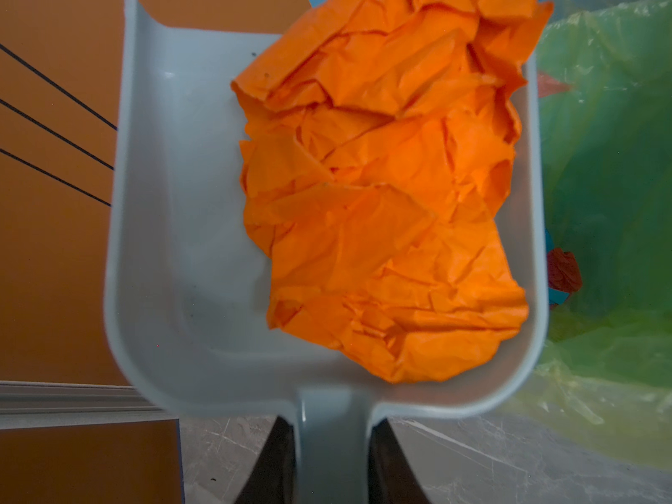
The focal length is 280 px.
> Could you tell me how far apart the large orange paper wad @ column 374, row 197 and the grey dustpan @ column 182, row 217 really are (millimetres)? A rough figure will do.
about 74 millimetres
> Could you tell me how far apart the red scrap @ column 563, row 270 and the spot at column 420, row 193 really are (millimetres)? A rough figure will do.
about 320 millimetres
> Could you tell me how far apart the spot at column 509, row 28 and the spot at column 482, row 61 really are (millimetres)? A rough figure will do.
about 11 millimetres
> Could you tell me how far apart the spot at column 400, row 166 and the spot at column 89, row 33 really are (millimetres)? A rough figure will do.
about 276 millimetres
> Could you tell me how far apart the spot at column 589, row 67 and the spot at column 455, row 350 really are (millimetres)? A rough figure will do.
about 236 millimetres
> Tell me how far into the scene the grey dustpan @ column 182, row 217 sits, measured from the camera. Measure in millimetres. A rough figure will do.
about 106 millimetres
